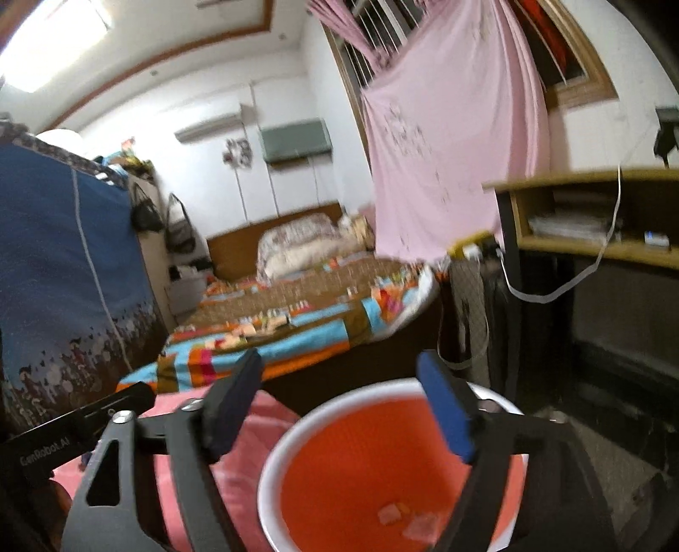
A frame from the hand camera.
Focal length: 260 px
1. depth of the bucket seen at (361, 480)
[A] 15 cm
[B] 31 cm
B
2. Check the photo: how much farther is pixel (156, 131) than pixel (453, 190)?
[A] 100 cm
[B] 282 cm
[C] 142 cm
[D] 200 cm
A
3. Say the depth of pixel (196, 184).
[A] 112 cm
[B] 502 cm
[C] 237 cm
C
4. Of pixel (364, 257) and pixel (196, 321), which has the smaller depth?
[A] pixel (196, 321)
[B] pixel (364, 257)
A
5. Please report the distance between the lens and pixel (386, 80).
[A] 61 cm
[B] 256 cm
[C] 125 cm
C
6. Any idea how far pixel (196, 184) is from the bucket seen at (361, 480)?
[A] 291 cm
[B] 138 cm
A
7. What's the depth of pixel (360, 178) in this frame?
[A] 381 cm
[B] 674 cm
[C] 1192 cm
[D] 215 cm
D
